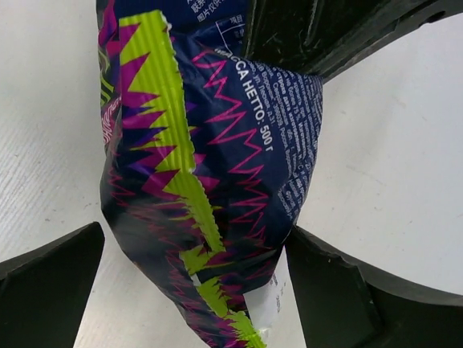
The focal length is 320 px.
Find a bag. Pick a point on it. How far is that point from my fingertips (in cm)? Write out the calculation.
Where the fingertips would meet: pixel (193, 232), depth: about 14.9 cm
Bag: pixel (215, 153), depth: about 9.4 cm
Forward = object depth - fingertip depth = 9.4 - 14.9 = -5.5 cm
Right of the fingertips: about 0.9 cm
Down from the fingertips: about -3.0 cm
Straight-line distance = sqrt(forward^2 + right^2 + down^2) = sqrt((-5.5)^2 + 0.9^2 + (-3.0)^2) = 6.3 cm
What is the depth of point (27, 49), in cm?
26.0
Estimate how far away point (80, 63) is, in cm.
27.3
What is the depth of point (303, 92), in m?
0.105
